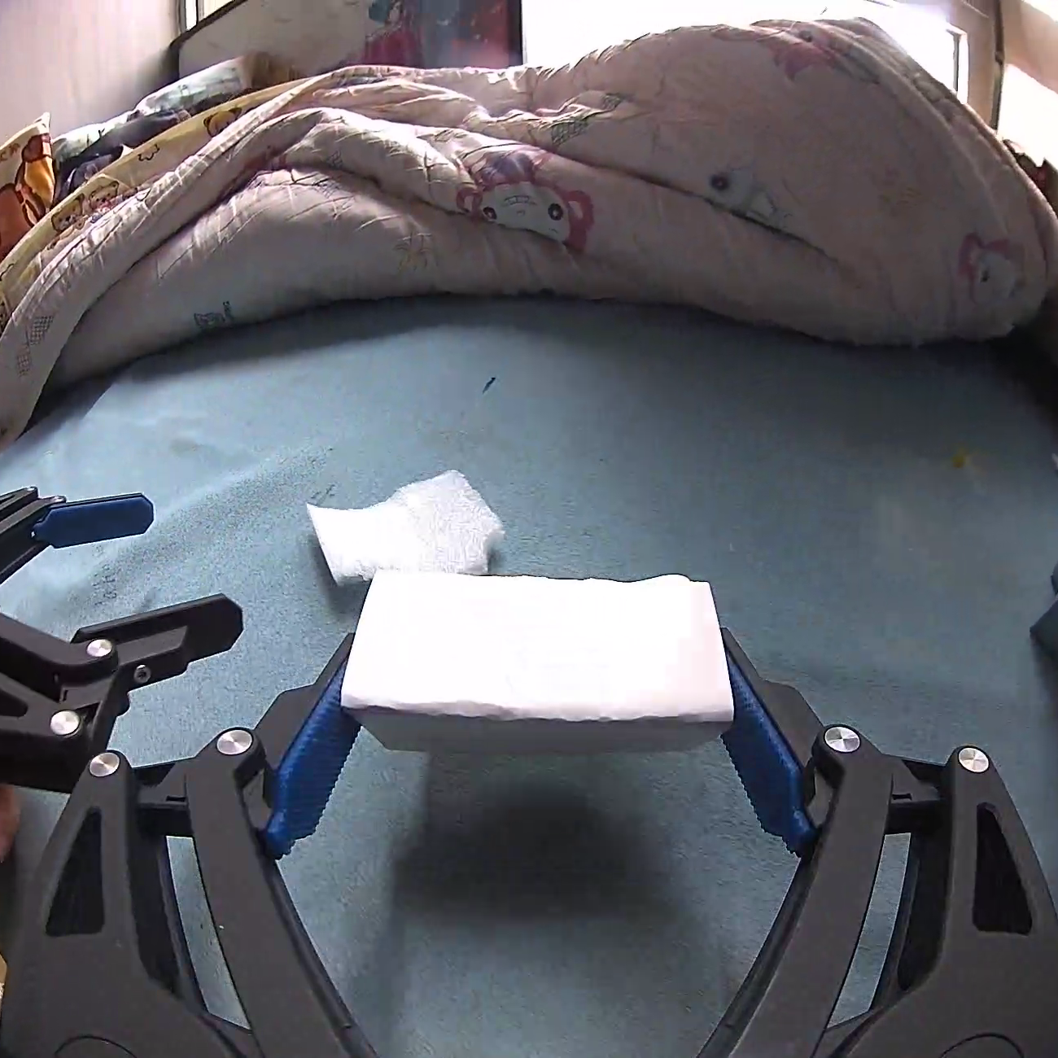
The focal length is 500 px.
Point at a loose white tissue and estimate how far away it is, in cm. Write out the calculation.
Location: (409, 541)
Opposite edges: (324, 557), (497, 515)
Size in pixels = √((497 − 324)² + (557 − 515)²) = 178 px
Actual size ≈ 7.1 cm
Distance = focal length × actual size ÷ size in pixels = 500 × 7.1 ÷ 178 = 19.9 cm
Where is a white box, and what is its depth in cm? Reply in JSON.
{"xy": [535, 659], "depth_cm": 9.8}
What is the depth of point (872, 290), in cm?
24.7
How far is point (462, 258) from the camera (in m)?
0.337
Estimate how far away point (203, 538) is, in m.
0.204
